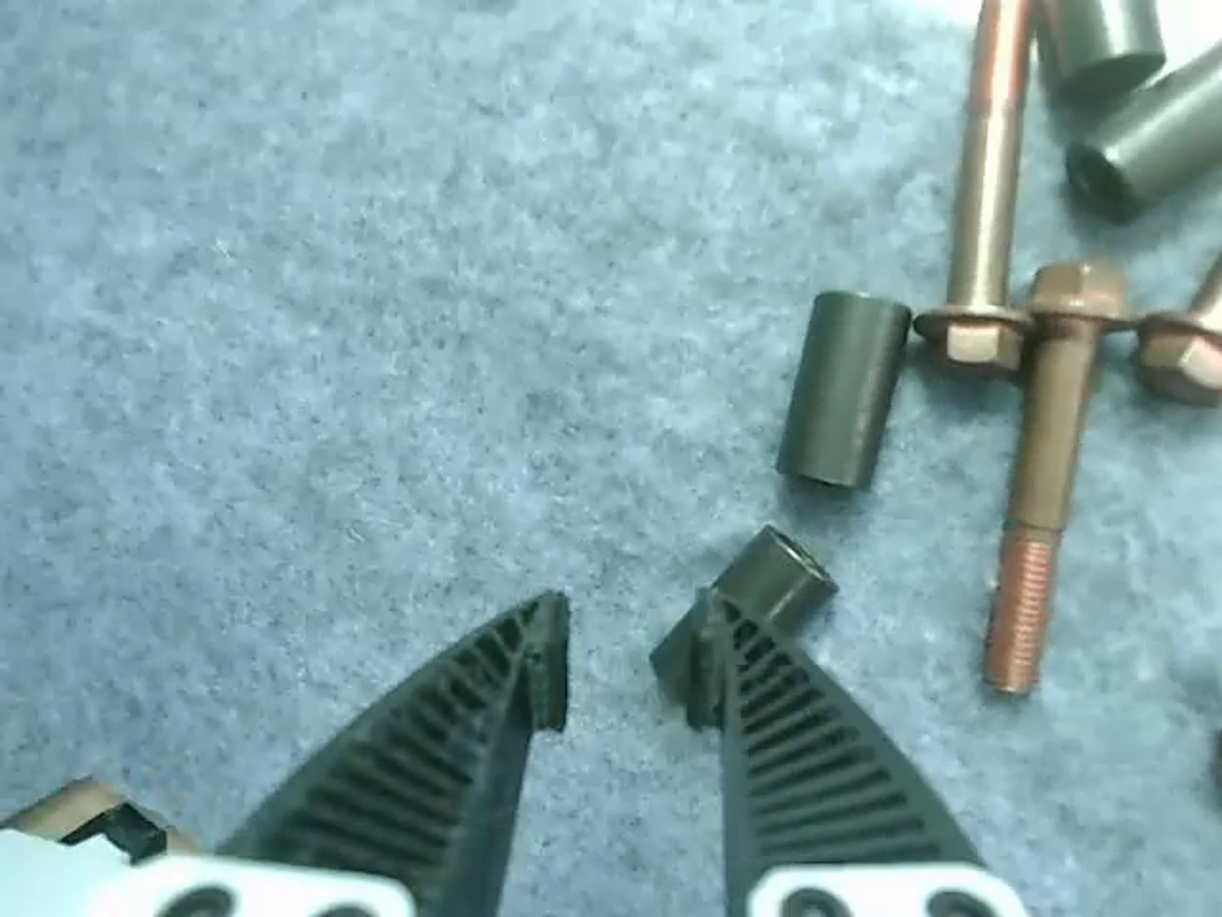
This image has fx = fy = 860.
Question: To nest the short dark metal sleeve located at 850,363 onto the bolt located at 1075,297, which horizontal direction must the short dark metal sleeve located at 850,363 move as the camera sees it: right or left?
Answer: Right.

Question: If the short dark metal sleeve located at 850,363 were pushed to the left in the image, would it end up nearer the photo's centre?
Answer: Yes.

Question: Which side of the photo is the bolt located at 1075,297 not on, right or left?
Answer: Left.

